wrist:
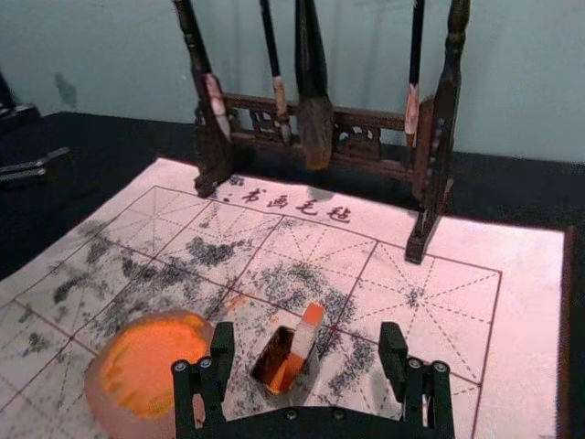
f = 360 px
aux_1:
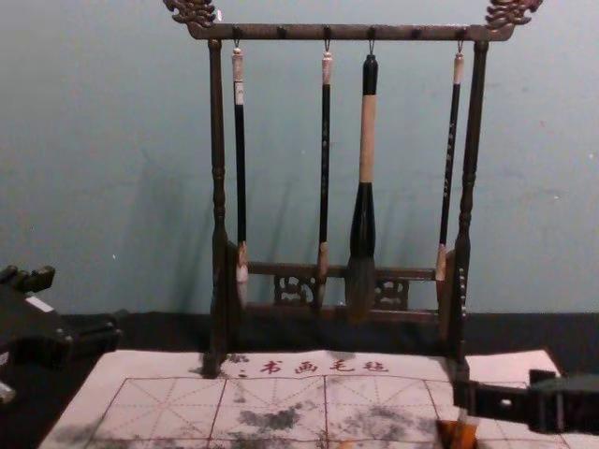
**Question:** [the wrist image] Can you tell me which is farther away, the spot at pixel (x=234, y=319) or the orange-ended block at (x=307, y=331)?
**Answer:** Ranking the spot at pixel (x=234, y=319) and the orange-ended block at (x=307, y=331) by depth, the farther comes out as the spot at pixel (x=234, y=319).

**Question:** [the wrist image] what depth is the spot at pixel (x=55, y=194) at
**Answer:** In camera coordinates, the spot at pixel (x=55, y=194) has a depth of 49.5 centimeters.

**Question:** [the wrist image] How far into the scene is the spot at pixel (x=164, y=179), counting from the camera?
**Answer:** The estimated depth of the spot at pixel (x=164, y=179) from the camera is 47.3 centimeters.

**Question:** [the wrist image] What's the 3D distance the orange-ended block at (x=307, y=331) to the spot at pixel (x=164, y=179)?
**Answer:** Straight-line distance, the orange-ended block at (x=307, y=331) to the spot at pixel (x=164, y=179): 35.0 centimeters.

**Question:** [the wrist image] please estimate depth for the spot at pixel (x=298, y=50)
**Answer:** Looking through the camera, the spot at pixel (x=298, y=50) is about 26.8 centimeters away.

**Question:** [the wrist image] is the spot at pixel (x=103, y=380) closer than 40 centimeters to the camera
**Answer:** yes

